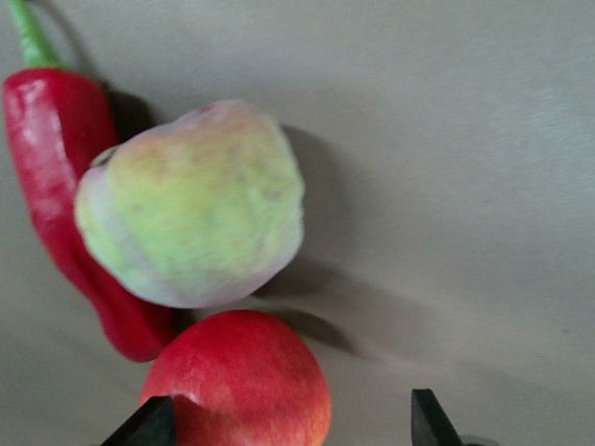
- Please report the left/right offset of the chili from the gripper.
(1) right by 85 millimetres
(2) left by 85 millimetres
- 2
